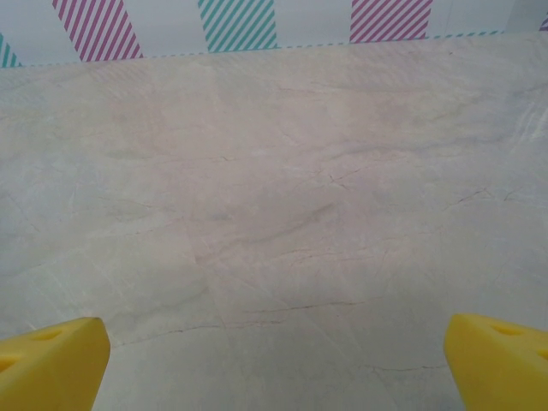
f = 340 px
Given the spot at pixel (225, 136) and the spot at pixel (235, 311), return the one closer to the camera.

the spot at pixel (235, 311)

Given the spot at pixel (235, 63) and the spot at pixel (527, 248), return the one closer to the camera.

the spot at pixel (527, 248)

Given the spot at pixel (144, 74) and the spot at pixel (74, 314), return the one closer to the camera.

the spot at pixel (74, 314)

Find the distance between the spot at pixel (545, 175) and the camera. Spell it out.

twenty-two centimetres

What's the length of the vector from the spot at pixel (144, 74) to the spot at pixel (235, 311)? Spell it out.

thirty-one centimetres

